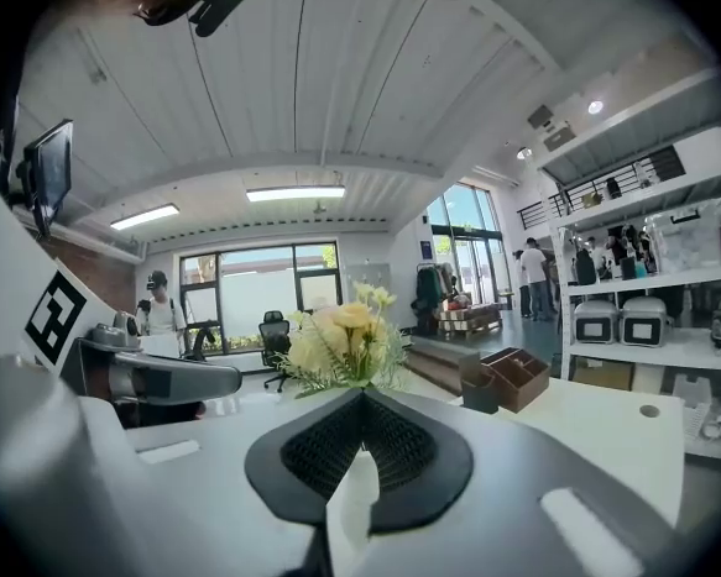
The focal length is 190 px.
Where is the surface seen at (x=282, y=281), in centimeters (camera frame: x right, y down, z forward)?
(-158.3, -15.4, 365.4)

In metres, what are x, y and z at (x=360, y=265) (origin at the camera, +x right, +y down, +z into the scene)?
(-0.001, -0.427, 3.382)

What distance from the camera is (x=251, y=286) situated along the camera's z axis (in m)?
3.485

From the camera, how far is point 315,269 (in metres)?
3.827

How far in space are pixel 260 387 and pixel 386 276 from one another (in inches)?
113.82

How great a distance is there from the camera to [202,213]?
241.4 cm

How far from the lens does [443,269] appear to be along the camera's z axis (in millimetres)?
3776

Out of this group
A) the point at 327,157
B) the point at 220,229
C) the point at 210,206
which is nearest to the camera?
the point at 327,157

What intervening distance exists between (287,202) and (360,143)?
59.51 inches

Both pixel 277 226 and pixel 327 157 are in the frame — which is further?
pixel 277 226

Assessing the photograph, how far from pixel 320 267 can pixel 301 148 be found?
2.384m

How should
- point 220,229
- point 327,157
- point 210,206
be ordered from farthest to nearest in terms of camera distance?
point 220,229
point 210,206
point 327,157

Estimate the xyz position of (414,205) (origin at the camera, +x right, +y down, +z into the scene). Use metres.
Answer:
(0.916, -1.411, 2.964)

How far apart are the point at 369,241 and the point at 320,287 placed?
4.598 ft

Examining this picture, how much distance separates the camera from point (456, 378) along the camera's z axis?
6.251 feet

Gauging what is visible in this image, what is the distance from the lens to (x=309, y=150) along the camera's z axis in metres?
1.790

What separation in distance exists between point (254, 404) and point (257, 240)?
2.906 m

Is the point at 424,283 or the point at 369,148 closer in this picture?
the point at 369,148

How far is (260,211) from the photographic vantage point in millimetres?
2856

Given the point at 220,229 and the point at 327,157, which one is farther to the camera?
the point at 220,229

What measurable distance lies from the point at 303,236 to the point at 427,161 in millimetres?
2585

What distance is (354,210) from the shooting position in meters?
3.366

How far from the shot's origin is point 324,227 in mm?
3591
